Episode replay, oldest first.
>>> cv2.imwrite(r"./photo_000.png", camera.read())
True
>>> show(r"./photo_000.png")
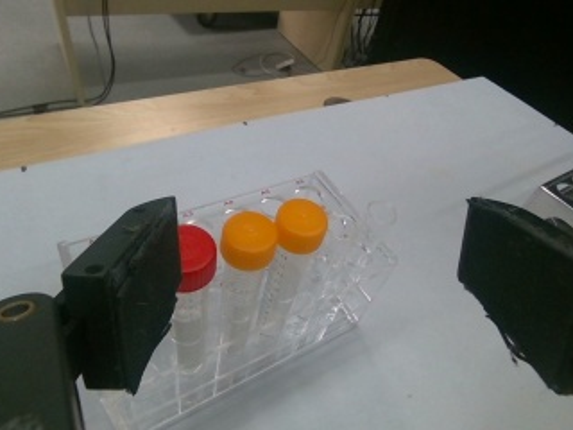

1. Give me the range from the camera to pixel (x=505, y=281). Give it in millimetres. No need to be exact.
Close to 84 millimetres.
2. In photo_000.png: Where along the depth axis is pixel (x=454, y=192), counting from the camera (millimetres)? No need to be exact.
It's 379 millimetres away.
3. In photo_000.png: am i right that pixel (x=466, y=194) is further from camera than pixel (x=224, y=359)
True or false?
true
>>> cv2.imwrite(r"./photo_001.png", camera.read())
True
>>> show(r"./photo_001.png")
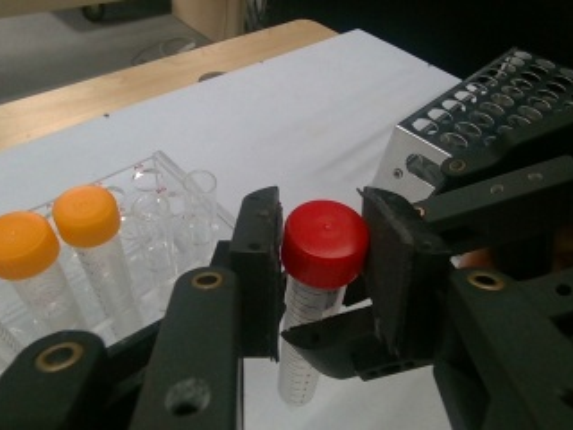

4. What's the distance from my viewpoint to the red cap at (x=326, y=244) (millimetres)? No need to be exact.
I'd say 96 millimetres.
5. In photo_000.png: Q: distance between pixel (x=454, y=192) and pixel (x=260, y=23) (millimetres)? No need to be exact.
Roughly 2256 millimetres.
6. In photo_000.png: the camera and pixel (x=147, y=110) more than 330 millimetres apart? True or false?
true
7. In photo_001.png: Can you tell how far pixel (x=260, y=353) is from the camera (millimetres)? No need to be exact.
84 millimetres, roughly.
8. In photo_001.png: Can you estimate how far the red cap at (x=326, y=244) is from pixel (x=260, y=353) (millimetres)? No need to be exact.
They're about 30 millimetres apart.
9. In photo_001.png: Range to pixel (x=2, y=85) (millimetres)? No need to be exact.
Depth: 1527 millimetres.
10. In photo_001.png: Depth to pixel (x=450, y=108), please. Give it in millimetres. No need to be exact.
307 millimetres, roughly.
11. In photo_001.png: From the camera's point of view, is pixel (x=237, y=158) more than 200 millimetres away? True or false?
true
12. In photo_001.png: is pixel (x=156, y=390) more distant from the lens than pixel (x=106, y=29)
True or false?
false
